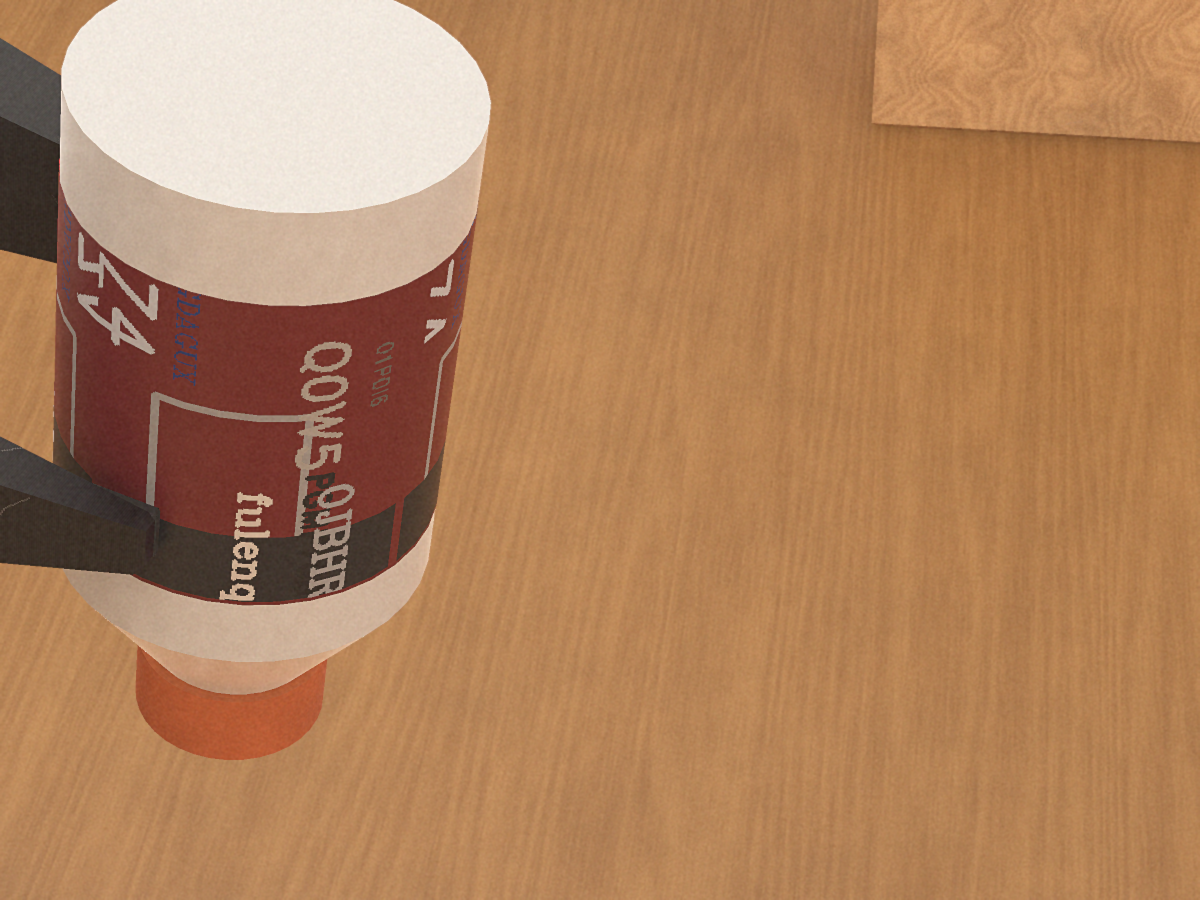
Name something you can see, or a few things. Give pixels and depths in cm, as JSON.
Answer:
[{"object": "bottle", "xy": [261, 332], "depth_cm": 37.3}]

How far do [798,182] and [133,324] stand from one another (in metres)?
1.533

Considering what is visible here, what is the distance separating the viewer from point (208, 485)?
1.282ft

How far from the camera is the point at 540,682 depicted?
151.4 centimetres

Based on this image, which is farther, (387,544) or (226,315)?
(387,544)

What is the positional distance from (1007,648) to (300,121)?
1193 mm

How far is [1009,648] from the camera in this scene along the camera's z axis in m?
1.531

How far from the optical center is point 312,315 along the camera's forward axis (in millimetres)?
373

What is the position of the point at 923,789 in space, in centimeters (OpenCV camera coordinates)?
(16.5, 17.3, 144.9)

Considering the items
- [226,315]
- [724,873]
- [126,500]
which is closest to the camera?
[226,315]

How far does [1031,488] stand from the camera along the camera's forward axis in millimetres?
1637

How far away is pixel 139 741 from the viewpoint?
1.483m

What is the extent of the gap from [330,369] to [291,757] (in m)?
1.113

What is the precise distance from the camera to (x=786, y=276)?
5.923 ft

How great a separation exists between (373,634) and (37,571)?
0.199 metres

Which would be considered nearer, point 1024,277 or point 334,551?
point 334,551

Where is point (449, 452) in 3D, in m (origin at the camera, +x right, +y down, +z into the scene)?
(-0.088, 0.001, 1.669)

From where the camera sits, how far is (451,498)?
5.367 feet
